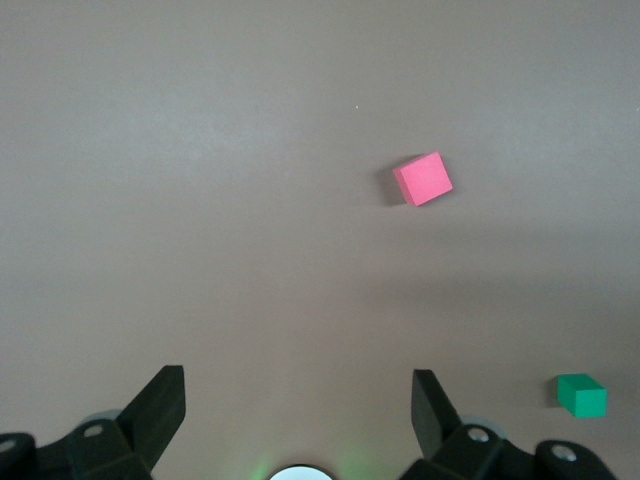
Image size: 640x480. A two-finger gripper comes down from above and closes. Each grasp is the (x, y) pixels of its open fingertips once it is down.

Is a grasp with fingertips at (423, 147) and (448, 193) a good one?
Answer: Yes

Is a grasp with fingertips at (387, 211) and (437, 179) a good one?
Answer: No

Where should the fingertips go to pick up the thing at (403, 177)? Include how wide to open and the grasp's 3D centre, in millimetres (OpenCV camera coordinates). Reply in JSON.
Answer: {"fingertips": [[414, 207], [427, 149]], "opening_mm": 90, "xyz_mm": [149, -99, 590]}

